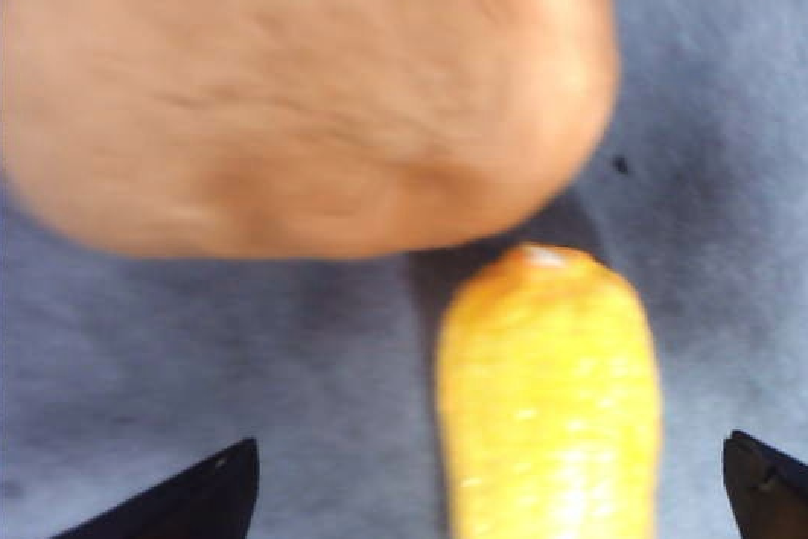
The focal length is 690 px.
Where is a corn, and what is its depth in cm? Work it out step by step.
Position in the image: (551, 471)
Edges: (443, 462), (658, 462)
Size in the image = 658 − 443 = 215 px
True size ≈ 4.1 cm
Depth = focal length × true size ÷ size in the image = 690 × 4.1 ÷ 215 = 13.2 cm
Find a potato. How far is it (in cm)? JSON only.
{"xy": [302, 96], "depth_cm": 9.2}
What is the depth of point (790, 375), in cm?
16.6
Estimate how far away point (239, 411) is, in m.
0.155
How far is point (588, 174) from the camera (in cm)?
15.4
